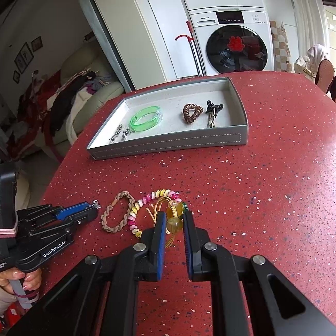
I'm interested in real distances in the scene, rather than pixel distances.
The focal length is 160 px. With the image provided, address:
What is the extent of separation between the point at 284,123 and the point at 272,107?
5.8 cm

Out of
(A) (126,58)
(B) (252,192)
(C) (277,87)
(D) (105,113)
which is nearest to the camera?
(B) (252,192)

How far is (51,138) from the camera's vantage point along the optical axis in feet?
3.502

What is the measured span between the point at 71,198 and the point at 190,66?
1345 millimetres

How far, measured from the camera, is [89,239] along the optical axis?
0.194 meters

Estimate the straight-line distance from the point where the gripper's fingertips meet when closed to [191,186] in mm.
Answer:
81

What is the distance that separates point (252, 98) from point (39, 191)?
2113 mm

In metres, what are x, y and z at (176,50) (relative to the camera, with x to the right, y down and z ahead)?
(0.058, -0.988, 1.062)

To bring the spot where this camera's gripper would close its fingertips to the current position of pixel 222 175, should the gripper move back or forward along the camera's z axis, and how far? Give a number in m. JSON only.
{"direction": "forward", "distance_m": 0.070}

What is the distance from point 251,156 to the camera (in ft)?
0.657

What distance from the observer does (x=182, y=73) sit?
4.040 feet

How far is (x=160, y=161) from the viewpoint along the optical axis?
0.811 feet

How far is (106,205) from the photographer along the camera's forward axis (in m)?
0.226

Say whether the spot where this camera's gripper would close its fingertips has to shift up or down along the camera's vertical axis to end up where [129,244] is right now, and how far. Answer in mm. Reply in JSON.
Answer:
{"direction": "down", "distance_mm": 49}

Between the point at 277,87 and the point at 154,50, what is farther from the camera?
the point at 154,50

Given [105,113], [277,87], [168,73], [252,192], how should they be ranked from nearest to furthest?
[252,192], [277,87], [105,113], [168,73]

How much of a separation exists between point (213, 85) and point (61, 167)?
0.450m

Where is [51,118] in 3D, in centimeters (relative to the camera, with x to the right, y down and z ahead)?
(-91.9, -40.3, 95.6)

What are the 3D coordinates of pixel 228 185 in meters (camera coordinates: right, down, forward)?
(0.074, 0.021, 0.184)

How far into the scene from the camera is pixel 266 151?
19.6cm

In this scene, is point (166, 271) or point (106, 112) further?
point (106, 112)

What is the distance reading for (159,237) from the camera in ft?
0.264

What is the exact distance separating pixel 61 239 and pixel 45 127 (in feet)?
4.361

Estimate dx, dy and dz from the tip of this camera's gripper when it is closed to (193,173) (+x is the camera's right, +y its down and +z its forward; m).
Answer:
(0.029, -0.036, 0.086)

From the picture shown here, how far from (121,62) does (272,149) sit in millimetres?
1178

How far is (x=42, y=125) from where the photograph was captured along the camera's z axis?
1.044 metres

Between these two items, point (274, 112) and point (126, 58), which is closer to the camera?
point (274, 112)
